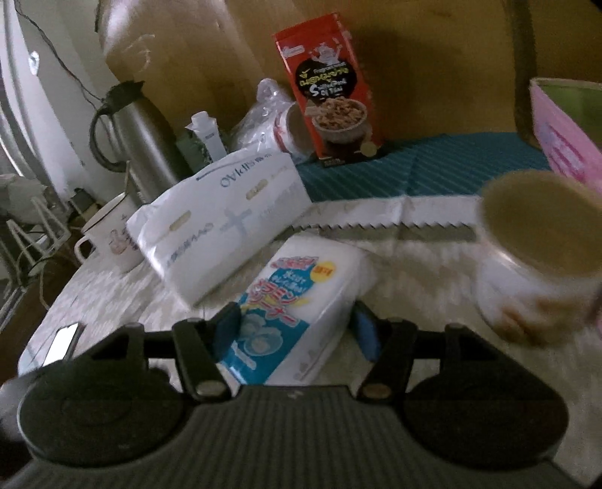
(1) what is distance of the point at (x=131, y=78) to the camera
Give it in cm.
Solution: 48.8 cm
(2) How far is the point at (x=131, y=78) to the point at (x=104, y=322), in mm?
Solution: 548 mm
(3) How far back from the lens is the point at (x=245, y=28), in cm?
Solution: 36.4 cm
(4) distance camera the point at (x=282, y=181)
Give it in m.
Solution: 0.250 m
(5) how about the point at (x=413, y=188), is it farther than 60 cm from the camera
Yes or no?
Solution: no
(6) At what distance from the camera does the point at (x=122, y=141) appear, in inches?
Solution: 17.2 in
